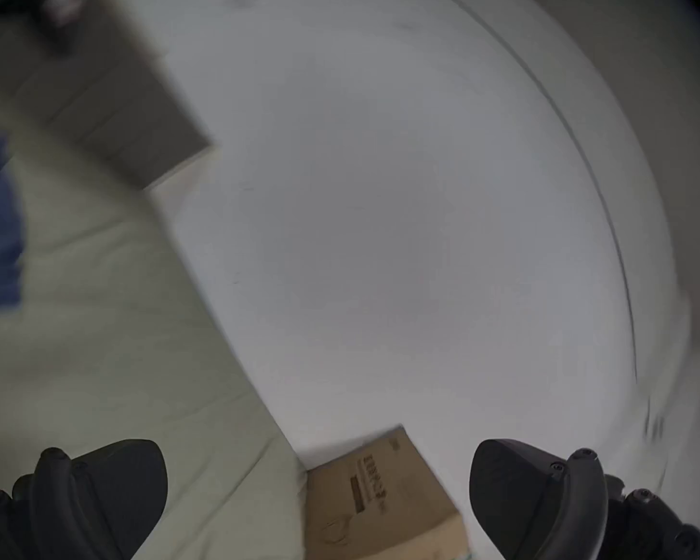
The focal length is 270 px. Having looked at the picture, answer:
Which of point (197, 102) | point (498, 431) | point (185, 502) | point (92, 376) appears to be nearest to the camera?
point (92, 376)

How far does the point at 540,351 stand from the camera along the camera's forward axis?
1274mm

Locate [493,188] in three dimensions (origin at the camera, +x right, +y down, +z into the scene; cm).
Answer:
(75.9, -49.5, 128.8)

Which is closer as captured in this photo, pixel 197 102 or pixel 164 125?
pixel 164 125

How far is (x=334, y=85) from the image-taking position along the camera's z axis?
118.2 centimetres

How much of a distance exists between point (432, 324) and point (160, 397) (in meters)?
1.073

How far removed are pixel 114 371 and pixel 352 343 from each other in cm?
90.8

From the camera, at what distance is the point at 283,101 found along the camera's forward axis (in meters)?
1.136

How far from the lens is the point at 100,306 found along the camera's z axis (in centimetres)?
36.5

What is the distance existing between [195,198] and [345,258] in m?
0.714

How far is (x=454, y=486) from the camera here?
3.769ft

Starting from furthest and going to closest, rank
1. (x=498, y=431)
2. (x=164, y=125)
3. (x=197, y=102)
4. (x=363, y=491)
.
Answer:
(x=498, y=431) → (x=197, y=102) → (x=363, y=491) → (x=164, y=125)

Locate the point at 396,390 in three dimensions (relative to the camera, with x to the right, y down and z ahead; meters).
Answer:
(0.216, 0.486, 1.146)

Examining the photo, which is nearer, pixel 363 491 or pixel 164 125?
pixel 164 125

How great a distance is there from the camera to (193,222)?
104.4 cm

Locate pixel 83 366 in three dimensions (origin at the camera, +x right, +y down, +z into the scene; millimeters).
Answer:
(-402, 118, 264)

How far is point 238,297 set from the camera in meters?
1.064

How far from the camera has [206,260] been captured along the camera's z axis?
1.047 m

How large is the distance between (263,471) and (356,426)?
1.719ft

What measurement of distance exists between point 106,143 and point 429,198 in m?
1.305

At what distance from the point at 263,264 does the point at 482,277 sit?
1008 millimetres

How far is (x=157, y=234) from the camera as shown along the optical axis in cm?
76.6
